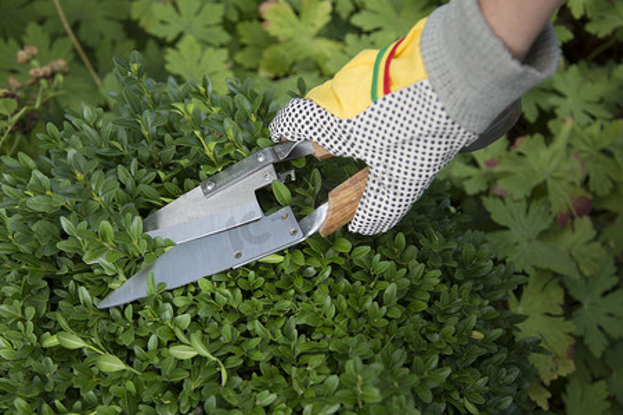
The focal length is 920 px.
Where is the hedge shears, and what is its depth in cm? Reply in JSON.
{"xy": [240, 216], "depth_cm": 55.0}
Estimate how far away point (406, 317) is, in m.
0.560
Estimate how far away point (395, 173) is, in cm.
53.9
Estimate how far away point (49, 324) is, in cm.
55.2
